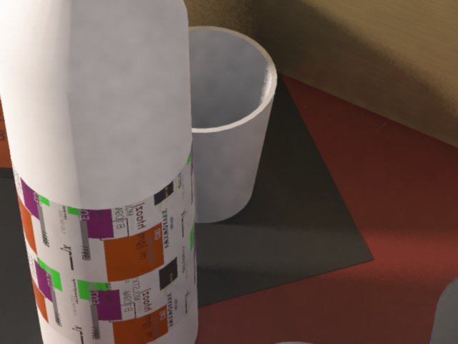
Where along the depth axis is point (x=108, y=113), counting from the camera?
approximately 63.8 cm
Where along the depth axis is point (x=331, y=29), counting from the camera?
approximately 86.8 cm
Where along the depth axis is point (x=128, y=313), counting from the camera?
approximately 75.0 cm
Where along the depth axis is point (x=71, y=203), counting from the camera?
approximately 68.4 cm
Where along the depth axis is point (x=328, y=95), counting from the camera?
approximately 94.9 cm
Where along the depth axis is point (x=152, y=327), counting from the camera?
approximately 76.7 cm
i need the depth for point (x=252, y=141)
approximately 83.0 cm
